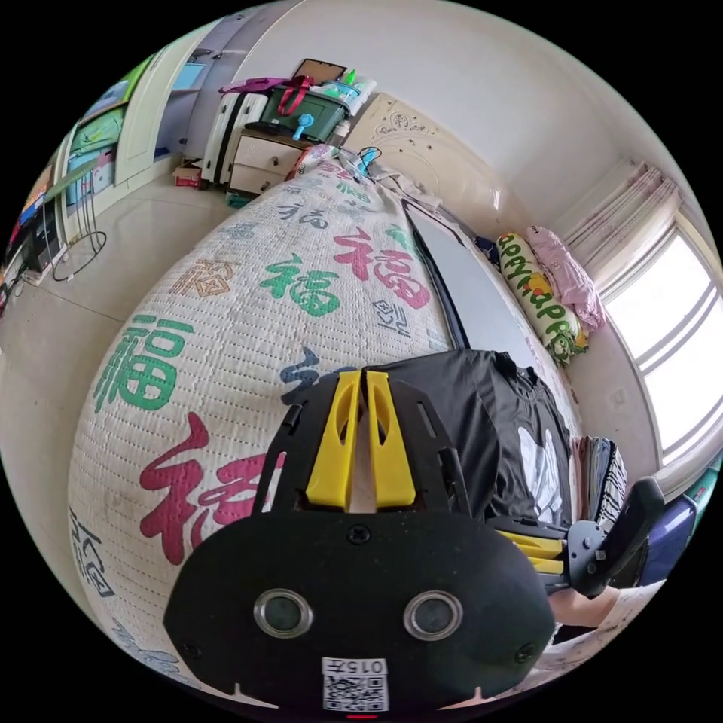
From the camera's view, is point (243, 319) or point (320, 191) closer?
point (243, 319)

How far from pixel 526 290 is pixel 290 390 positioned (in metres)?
1.833

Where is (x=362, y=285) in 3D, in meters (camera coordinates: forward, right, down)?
(0.376, -0.002, -0.155)

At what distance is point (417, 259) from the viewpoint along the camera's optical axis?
58.8 cm

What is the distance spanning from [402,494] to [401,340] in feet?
0.994

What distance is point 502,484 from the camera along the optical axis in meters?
0.273

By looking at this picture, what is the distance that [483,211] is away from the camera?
153.9cm

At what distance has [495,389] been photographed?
0.389 meters

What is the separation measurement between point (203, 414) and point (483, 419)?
383mm

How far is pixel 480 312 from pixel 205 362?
666 mm

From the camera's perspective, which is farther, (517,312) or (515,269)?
(515,269)

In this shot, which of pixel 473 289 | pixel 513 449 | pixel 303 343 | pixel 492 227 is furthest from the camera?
pixel 492 227

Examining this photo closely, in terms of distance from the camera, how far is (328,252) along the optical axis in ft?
1.259

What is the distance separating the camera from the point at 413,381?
297 millimetres

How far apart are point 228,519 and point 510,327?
2.999ft

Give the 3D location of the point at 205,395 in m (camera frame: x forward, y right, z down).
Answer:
(0.170, -0.151, 0.025)

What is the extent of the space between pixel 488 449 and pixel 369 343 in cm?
24.7

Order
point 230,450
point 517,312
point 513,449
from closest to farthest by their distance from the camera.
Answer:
point 230,450 < point 513,449 < point 517,312

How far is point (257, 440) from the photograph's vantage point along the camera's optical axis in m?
0.177

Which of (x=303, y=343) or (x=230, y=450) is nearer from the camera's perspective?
(x=230, y=450)

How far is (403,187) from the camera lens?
3.854ft

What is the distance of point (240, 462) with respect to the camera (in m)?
0.159

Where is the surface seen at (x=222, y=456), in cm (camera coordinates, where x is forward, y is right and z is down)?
(15.3, -12.4, 7.6)
